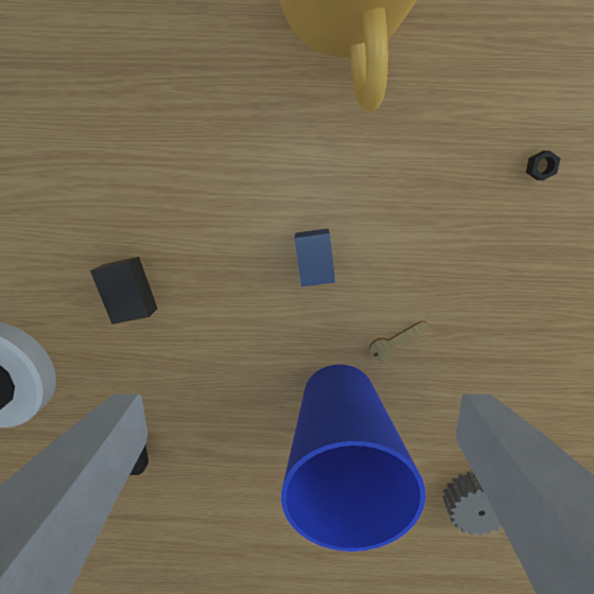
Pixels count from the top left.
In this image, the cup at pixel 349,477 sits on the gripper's right.
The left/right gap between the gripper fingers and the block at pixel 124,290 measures 0.126m left.
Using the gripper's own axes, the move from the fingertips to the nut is 0.164m right, 0.063m up and 0.174m forward.
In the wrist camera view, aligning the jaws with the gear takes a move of 0.146m right and 0.211m down.
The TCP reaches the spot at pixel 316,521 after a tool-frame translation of 0.011m right, 0.146m down and 0.086m forward.
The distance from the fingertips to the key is 0.200m.
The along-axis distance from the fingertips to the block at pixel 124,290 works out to 0.165m.
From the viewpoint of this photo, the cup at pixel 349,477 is 0.278m away.
